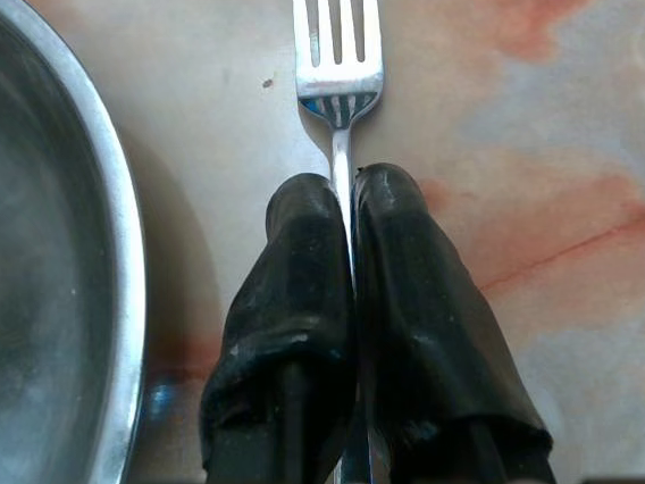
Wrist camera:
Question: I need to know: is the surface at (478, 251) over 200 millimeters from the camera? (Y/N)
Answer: N

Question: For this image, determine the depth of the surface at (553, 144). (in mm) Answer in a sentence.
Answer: The camera sees the surface at (553, 144) at a depth of 117 millimeters.

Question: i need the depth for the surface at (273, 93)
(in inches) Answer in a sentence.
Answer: The distance between the lens and the surface at (273, 93) is 4.8 inches.

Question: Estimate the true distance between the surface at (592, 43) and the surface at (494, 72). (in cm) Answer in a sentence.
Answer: Measured point to point, the surface at (592, 43) and the surface at (494, 72) are 3.1 centimeters apart.

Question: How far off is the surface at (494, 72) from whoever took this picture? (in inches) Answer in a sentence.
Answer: In this image, the depth of the surface at (494, 72) is roughly 4.9 inches.

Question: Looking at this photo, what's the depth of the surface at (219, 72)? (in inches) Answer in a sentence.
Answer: Seen from the camera, the surface at (219, 72) lies at a depth of 5.0 inches.

